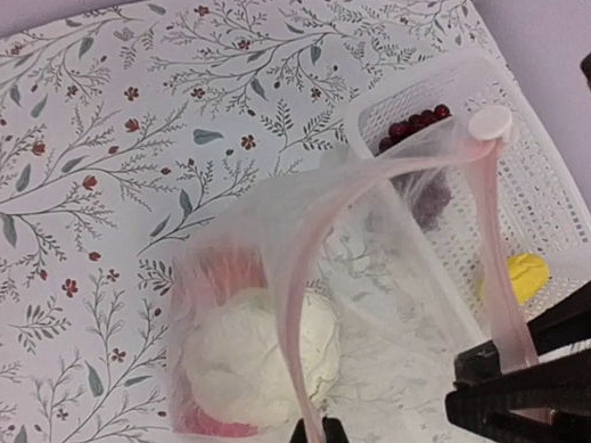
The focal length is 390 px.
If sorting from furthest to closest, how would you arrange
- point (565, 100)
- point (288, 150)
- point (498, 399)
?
point (565, 100) → point (288, 150) → point (498, 399)

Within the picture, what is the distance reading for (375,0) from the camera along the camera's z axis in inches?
20.47

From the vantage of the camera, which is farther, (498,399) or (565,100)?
(565,100)

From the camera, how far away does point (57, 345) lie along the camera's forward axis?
31.1cm

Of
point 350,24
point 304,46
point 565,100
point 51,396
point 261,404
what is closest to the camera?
point 261,404

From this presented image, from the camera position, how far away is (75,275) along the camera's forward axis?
1.088ft

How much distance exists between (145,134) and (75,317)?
0.642 ft

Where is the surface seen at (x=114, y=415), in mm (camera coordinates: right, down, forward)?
(-175, 181, 311)

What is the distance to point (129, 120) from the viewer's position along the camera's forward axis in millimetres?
379

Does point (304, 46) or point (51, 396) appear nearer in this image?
point (51, 396)

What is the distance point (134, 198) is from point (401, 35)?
42.8 centimetres

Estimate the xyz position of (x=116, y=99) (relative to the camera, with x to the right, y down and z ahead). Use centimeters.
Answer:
(-19.5, -13.3, 37.9)

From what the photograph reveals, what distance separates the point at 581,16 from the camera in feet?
1.507

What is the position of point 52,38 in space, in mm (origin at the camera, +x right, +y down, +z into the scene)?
(-294, -222, 372)

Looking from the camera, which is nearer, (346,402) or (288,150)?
(346,402)

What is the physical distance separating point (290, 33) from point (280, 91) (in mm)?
94

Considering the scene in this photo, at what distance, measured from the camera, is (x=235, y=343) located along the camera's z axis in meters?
0.251

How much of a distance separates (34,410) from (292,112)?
1.379 ft

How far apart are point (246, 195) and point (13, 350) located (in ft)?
0.943

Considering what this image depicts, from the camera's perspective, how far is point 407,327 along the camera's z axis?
1.328 feet

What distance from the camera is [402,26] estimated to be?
20.54 inches

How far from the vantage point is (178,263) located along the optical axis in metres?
0.355

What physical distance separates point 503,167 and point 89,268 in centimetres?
51.8
